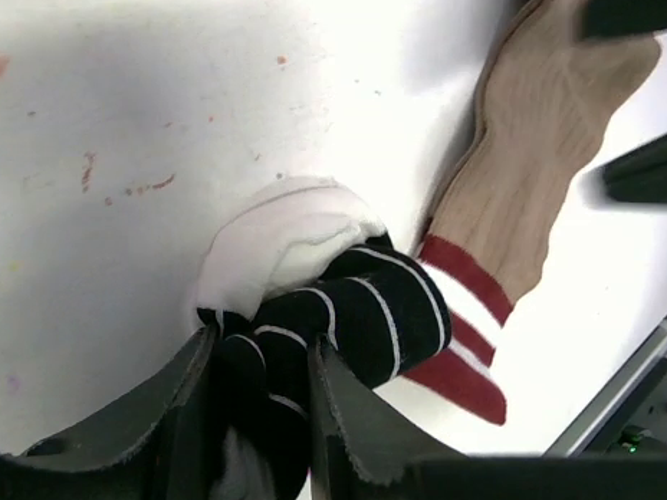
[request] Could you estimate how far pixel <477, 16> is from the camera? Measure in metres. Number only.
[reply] 0.214
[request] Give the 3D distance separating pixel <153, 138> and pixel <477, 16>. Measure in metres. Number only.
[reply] 0.138
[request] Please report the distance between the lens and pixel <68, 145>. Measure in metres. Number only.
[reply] 0.122
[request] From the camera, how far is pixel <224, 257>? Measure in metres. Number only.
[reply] 0.148
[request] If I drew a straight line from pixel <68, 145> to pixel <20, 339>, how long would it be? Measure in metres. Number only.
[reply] 0.045
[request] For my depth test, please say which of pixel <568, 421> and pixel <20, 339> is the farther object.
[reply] pixel <568, 421>
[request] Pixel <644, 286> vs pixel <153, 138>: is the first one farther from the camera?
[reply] yes
